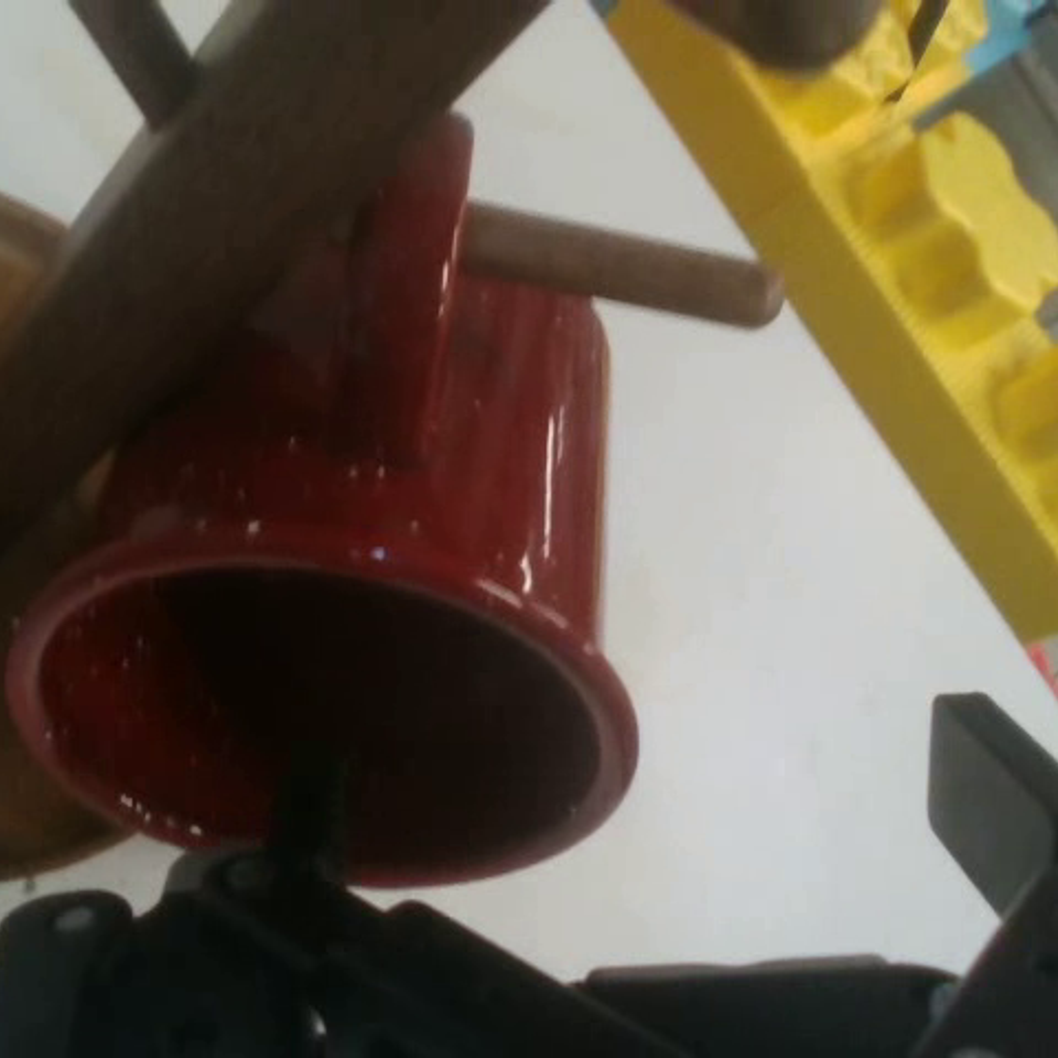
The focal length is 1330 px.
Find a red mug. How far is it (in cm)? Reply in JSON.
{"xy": [349, 560], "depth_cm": 17.8}
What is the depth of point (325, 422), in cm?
19.1
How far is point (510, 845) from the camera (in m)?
0.235
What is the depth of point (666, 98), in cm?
77.8
